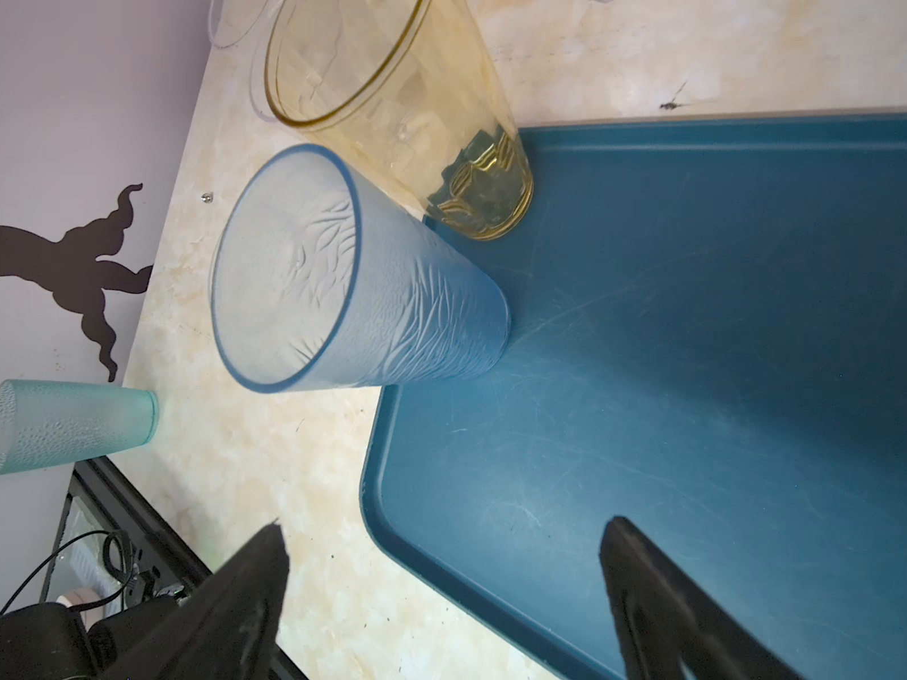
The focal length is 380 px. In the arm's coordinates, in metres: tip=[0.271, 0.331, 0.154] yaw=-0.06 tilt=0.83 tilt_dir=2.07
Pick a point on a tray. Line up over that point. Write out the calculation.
Tray: at (744, 386)
Going straight down, the gripper lands at: (572, 476)
Offset right in the picture: about 0.081 m
Offset up in the picture: about 0.045 m
Picture right, in the arm's axes = (cos(yaw), sin(yaw)) = (cos(-0.06), sin(-0.06)) = (0.998, -0.060)
Picture up, in the arm's axes = (-sin(yaw), cos(yaw)) = (0.060, 0.998)
Move = offset right * picture right + offset up * picture up = 0.081 * (0.998, -0.060) + 0.045 * (0.060, 0.998) = (0.084, 0.040) m
Goal = tip + move = (0.271, 0.331) + (0.084, 0.040) = (0.355, 0.371) m
Distance to move = sqrt(0.084^2 + 0.040^2) = 0.093 m
Lined up already (within 0.02 m)? 0.093 >= 0.02, so no
